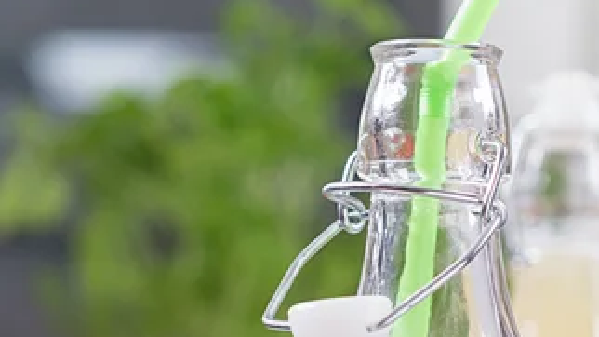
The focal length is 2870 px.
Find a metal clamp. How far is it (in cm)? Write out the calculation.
Location: (359, 216)
Endpoints: (265, 308), (499, 187)
Apparent size = sqrt((499 - 265)^2 + (308 - 187)^2) = 263 px
Physical size: about 6.5 cm
Distance from the camera = focal length * physical size / apparent size = 2870 * 6.5 / 263 = 70.9 cm
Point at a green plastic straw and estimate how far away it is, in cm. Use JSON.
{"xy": [423, 239], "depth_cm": 70.6}
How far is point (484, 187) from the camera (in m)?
0.71
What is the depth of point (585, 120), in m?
0.88
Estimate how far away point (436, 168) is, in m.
0.70
